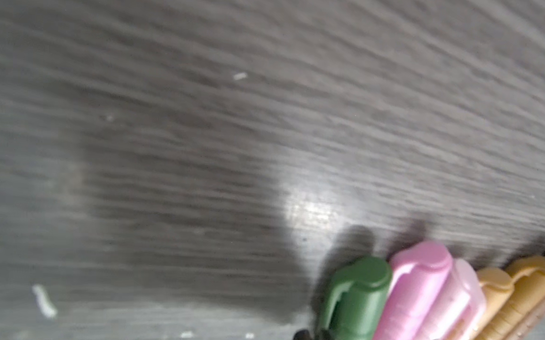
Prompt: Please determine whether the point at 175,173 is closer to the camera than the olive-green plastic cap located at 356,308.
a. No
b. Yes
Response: b.

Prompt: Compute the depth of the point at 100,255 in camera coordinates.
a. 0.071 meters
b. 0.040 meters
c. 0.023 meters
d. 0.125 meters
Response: a.

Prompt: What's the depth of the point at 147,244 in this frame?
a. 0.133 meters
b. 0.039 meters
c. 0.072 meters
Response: c.

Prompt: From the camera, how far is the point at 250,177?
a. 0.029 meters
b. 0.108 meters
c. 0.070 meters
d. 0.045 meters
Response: c.

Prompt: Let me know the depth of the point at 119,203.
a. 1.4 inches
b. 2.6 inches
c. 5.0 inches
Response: b.

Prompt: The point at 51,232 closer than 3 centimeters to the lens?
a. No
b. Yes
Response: a.

